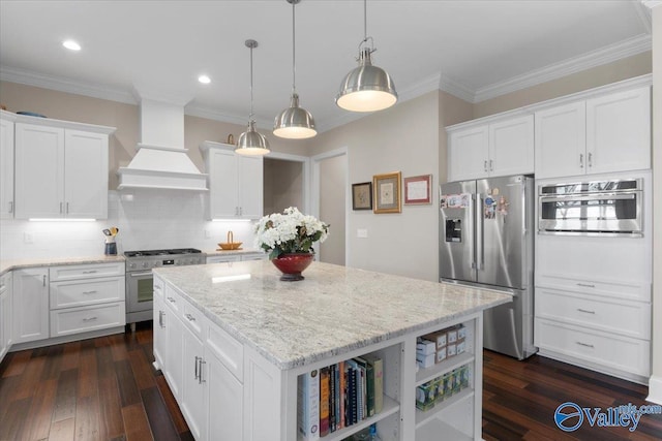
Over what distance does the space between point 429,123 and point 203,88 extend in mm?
2761

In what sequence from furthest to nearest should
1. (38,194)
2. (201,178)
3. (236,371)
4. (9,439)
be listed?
(201,178), (38,194), (9,439), (236,371)

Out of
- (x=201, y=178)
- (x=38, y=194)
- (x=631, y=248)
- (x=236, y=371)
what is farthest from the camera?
(x=201, y=178)

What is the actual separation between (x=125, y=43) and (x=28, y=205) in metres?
1.95

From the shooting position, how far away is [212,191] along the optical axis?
15.1 ft

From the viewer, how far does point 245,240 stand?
5188 millimetres

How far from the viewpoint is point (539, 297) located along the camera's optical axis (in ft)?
10.1

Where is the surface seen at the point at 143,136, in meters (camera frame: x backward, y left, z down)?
(-4.14, 2.35, -1.05)

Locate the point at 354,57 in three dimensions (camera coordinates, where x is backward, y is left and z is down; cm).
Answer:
(-331, -23, -163)

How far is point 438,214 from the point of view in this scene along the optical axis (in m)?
3.75

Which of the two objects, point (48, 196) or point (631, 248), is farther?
point (48, 196)

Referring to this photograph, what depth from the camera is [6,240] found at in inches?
140

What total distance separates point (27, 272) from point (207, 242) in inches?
78.6

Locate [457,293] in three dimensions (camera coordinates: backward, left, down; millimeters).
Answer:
(-1855, -709, 411)

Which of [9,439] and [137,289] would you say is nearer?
[9,439]

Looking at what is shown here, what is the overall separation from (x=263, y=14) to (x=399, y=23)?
1111mm

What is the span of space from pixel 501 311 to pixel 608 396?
957 mm

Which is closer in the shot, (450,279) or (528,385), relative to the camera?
(528,385)

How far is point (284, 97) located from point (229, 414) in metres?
3.86

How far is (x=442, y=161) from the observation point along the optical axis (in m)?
3.78

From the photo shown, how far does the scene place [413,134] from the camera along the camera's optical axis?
13.3 ft

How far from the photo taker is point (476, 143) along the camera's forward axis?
3553 millimetres

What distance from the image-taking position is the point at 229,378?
1.39 metres
